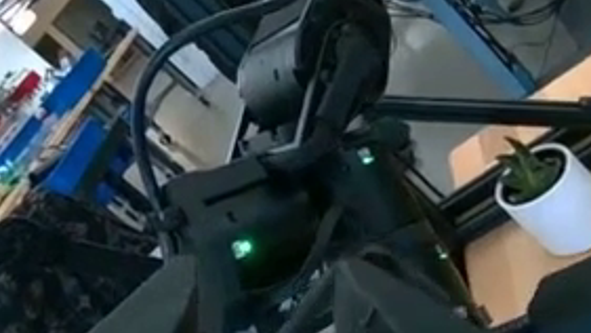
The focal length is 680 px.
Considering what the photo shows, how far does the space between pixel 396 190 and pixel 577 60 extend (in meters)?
1.814

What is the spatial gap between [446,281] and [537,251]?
0.384 metres

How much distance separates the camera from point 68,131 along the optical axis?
4.250 metres

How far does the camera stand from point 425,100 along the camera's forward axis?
684 mm

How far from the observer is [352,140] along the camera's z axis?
0.355 metres

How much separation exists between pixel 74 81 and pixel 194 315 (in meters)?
5.103

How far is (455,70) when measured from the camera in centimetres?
301.4

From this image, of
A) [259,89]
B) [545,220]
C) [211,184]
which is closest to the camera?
[211,184]

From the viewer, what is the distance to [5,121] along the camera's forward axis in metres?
4.904

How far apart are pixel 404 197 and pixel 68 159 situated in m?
3.406

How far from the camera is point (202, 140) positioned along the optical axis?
511.7 centimetres

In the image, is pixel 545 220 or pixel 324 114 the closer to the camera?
pixel 324 114

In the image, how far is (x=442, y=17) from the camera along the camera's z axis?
6.369ft

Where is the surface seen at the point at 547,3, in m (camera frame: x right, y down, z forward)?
(0.811, -0.531, 2.338)

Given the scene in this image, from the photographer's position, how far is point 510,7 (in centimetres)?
253.1

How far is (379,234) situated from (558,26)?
2057 mm

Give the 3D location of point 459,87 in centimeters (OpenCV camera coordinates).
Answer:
(65.3, -32.0, 287.1)

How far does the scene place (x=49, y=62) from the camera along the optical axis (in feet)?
16.844

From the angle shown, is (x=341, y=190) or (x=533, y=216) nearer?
(x=341, y=190)

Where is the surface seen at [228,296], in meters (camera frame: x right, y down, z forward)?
(-0.031, 0.058, 0.306)

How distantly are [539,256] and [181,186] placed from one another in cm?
46.2

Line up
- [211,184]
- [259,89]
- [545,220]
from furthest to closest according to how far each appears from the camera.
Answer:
[545,220], [259,89], [211,184]
